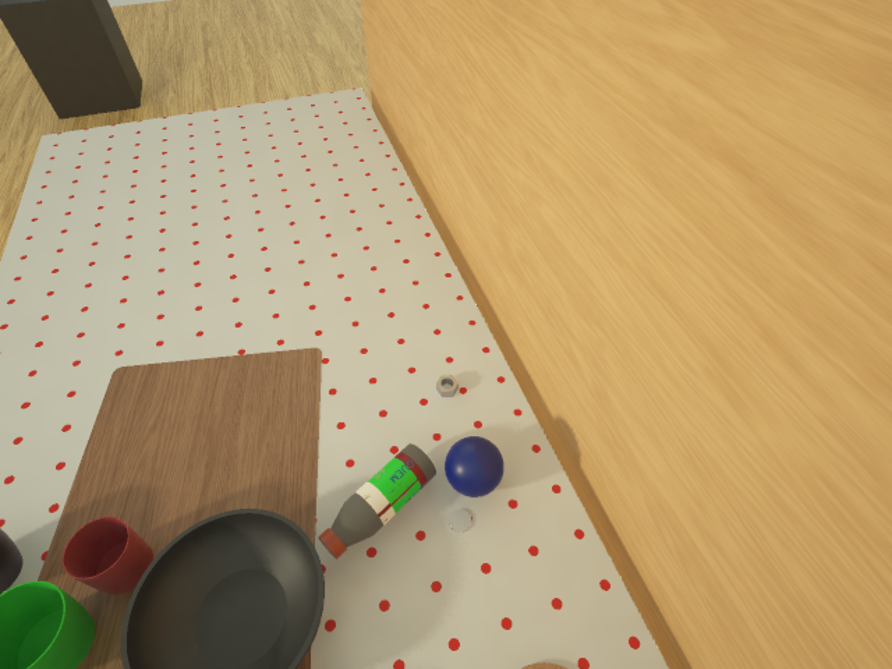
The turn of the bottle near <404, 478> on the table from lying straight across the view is 47 degrees.
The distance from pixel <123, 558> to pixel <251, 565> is 118mm.
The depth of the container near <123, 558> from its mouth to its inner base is 56mm.
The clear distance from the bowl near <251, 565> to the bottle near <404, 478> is 11mm.
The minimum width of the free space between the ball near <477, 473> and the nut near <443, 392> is 86mm.
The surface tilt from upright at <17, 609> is 6 degrees.
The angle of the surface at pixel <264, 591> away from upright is 90 degrees.
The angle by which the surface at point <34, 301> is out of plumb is 90 degrees.
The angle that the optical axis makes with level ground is 49 degrees.
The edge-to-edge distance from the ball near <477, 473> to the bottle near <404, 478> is 10mm.
